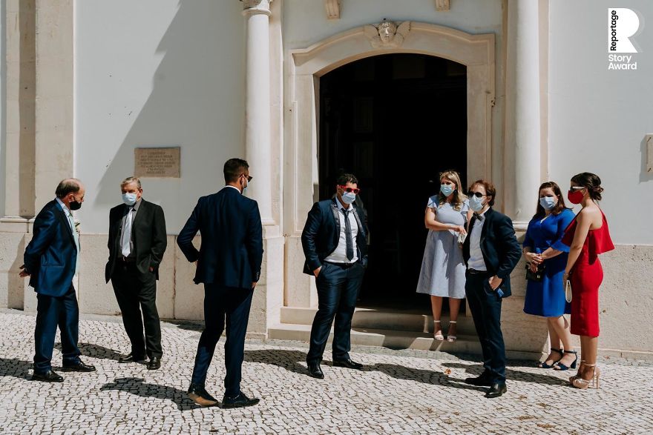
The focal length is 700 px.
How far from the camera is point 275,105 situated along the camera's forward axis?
27.2 feet

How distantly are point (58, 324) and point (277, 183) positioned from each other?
3094 mm

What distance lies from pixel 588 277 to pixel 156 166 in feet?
17.6

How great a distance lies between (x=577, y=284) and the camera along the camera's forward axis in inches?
230

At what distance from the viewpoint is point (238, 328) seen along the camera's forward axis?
5.07 metres

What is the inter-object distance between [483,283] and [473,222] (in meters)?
0.52

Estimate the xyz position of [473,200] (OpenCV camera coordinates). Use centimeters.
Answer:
(119, -14, 568)

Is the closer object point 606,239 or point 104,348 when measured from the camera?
point 606,239

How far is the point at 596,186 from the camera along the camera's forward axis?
228 inches

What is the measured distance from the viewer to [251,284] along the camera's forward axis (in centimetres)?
509

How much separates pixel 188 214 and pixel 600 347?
194 inches

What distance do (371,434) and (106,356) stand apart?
324 cm

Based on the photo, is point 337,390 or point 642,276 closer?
point 337,390

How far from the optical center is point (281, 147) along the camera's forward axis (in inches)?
327

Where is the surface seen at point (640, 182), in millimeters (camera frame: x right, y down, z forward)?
(3185, -354, 7117)

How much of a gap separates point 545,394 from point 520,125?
9.28ft

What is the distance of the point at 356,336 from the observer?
24.6 ft

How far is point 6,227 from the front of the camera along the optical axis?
930 centimetres

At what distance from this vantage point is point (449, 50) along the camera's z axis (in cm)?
782

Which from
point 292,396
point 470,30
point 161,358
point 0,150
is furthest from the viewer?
point 0,150

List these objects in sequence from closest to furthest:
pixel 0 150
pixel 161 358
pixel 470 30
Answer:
pixel 161 358 → pixel 470 30 → pixel 0 150

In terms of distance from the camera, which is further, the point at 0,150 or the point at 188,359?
the point at 0,150

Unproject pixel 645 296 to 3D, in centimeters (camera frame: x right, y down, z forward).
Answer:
(320, 79, 702)
